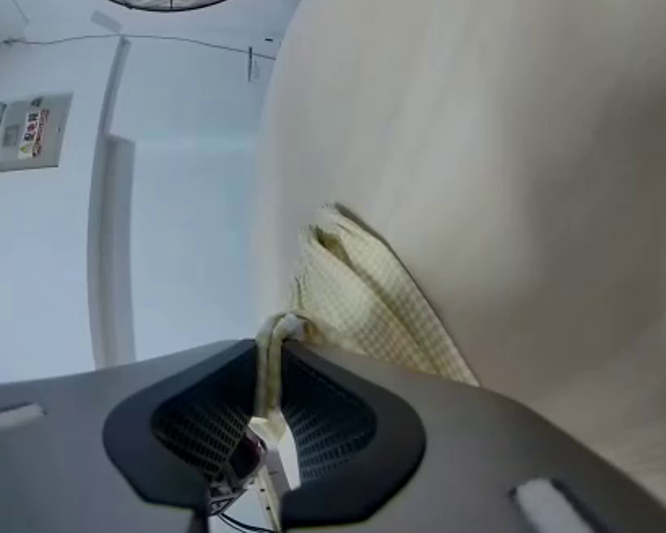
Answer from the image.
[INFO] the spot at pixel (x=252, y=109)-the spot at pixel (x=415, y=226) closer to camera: The spot at pixel (x=415, y=226)
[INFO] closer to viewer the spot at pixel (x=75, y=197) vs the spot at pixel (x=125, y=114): The spot at pixel (x=75, y=197)
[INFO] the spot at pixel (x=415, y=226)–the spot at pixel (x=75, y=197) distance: 1.299 m
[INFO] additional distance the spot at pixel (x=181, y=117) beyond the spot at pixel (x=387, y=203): 0.741 m
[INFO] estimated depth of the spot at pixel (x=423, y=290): 0.161 m
